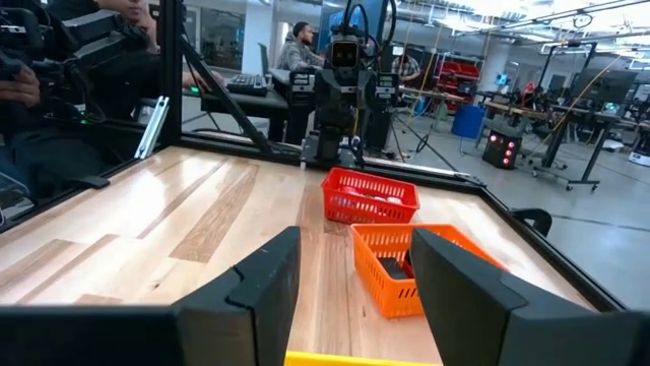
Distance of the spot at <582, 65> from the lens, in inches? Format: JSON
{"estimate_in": 164.9}
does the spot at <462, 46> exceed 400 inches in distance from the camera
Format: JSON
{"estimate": false}
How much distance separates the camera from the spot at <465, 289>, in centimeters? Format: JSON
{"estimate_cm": 7.2}
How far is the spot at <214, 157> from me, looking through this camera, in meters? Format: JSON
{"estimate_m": 0.722}
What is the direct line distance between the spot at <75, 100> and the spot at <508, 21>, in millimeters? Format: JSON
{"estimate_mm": 4983}
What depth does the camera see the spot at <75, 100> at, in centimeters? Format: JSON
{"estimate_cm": 74.5}
